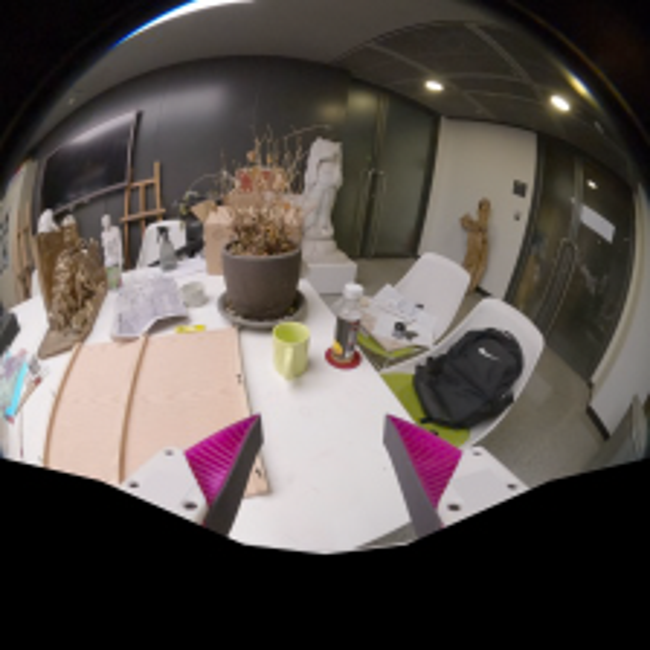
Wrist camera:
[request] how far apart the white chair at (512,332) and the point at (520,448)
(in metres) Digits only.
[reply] 1.137
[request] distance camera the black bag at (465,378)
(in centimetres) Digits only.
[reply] 81.2
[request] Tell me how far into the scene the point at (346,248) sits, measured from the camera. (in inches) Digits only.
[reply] 135.4
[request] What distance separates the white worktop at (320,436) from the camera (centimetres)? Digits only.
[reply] 43.3
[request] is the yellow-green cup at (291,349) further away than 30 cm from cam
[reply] Yes
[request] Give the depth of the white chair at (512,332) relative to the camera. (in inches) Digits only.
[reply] 32.8
